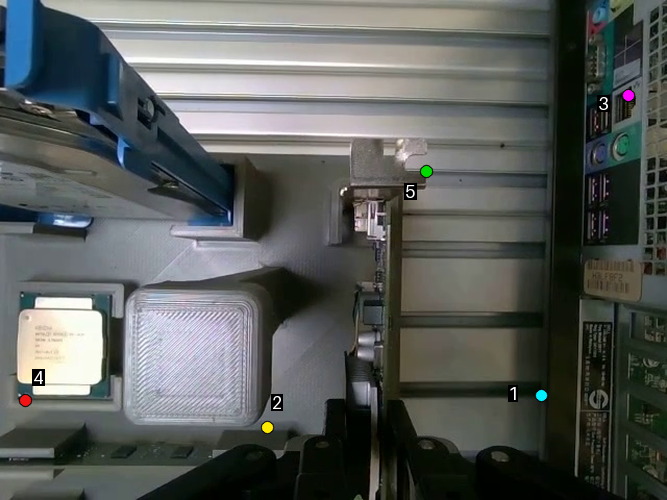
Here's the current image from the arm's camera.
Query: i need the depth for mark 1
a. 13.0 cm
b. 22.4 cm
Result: b
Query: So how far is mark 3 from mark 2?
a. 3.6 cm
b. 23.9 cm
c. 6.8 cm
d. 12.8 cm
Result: b
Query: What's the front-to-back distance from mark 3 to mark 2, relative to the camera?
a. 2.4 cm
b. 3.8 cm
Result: b
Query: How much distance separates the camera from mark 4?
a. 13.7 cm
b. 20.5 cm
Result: b
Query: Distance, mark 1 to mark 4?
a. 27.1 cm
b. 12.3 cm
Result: a
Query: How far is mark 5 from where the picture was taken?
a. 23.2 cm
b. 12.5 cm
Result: a
